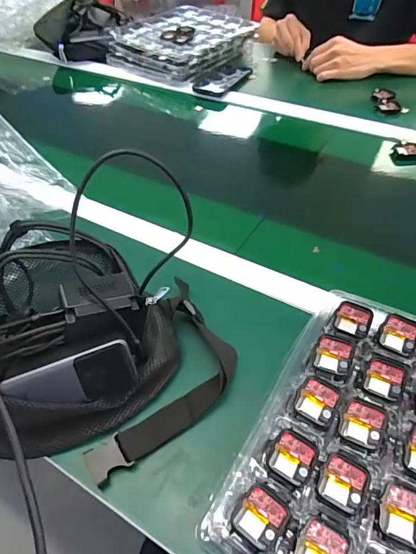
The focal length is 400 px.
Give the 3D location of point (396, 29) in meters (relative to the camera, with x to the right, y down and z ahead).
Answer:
(0.472, -0.617, 1.050)

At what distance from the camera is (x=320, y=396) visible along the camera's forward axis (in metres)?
0.378

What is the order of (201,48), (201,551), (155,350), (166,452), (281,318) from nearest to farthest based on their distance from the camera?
1. (201,551)
2. (166,452)
3. (155,350)
4. (281,318)
5. (201,48)

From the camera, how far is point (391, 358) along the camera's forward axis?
410 mm

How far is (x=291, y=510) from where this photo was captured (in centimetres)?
32.0

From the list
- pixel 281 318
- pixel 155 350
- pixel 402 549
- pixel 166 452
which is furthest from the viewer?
pixel 281 318

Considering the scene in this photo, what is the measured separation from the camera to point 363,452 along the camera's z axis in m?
0.352

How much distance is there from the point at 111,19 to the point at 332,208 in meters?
0.866

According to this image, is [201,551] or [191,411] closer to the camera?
[201,551]

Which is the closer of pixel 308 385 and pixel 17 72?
pixel 308 385

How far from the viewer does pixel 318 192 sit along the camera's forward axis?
1.366 m

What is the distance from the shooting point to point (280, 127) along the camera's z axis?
1253 mm

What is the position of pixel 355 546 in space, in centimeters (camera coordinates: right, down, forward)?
(11.5, 21.1, 30.4)

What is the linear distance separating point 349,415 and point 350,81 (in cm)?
86.1

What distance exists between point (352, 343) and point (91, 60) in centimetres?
100.3

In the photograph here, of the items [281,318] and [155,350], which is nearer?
[155,350]

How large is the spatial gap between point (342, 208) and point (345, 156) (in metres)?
0.179

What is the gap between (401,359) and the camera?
408 mm

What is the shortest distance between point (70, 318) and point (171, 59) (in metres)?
0.765

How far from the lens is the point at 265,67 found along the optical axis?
3.543 feet

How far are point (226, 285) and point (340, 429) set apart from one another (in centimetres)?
23.0

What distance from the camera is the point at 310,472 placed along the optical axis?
33.6 cm

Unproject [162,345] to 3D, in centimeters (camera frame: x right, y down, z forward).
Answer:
(-5.1, 7.8, 45.2)
